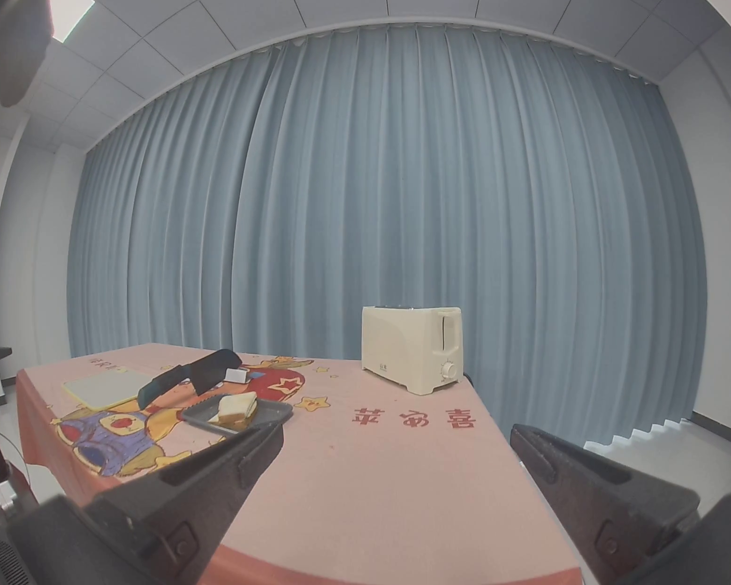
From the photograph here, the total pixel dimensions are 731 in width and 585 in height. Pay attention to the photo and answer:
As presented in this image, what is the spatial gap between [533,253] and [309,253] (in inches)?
44.06

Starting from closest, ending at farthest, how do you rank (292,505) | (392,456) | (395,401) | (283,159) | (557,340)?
(292,505), (392,456), (395,401), (557,340), (283,159)

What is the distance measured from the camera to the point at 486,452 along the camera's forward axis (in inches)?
8.94

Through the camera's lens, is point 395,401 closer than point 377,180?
Yes

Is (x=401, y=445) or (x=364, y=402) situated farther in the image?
(x=364, y=402)

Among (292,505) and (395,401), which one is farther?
(395,401)

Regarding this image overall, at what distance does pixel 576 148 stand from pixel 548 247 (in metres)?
0.675

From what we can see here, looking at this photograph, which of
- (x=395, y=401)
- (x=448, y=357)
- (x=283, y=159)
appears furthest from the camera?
(x=283, y=159)

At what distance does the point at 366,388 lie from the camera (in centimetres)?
46.1

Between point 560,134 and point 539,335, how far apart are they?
1.157 m

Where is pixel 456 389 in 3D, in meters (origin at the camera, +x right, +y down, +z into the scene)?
(0.173, 0.188, 0.427)

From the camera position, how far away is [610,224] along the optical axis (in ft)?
2.987

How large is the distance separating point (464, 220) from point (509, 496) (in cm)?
112.4

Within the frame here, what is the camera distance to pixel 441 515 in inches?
5.85

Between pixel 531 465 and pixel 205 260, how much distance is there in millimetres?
1672

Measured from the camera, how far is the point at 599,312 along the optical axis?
3.039ft

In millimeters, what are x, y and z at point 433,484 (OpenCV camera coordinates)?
(61, 187, 189)

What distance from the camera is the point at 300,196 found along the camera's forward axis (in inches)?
49.21

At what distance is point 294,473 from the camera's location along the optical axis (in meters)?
0.215

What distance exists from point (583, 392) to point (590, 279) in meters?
0.619

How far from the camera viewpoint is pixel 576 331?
959 mm

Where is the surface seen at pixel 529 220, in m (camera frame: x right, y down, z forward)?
(0.798, -0.374, 1.024)

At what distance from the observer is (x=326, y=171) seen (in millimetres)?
1230
